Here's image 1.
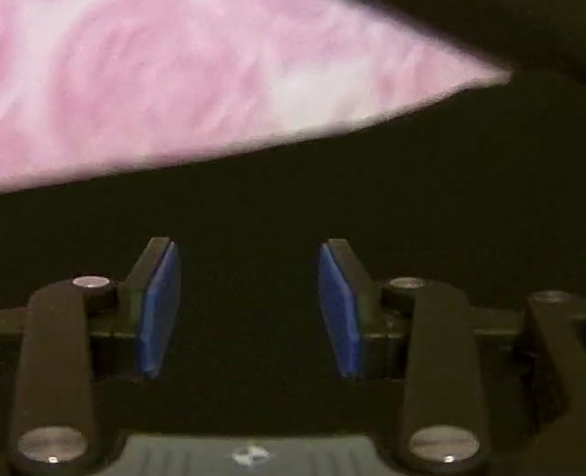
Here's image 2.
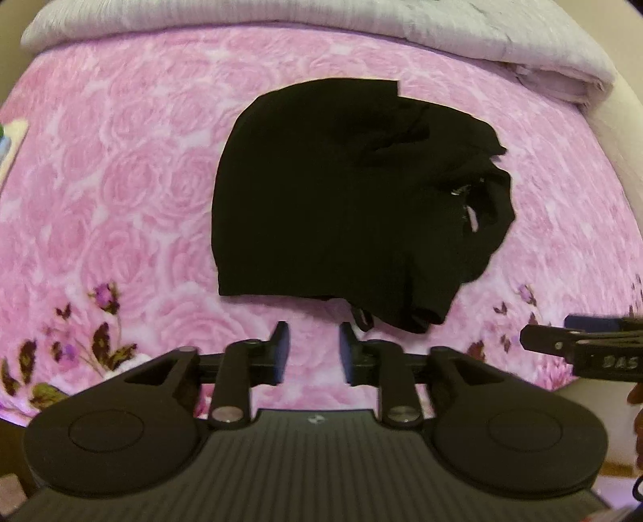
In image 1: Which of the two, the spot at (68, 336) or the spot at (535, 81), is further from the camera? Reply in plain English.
I'd go with the spot at (535, 81).
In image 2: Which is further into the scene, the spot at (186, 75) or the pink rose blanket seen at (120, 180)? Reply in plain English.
The spot at (186, 75).
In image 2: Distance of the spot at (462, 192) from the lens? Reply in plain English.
431 mm.
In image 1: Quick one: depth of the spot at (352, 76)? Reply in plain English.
About 387 mm from the camera.
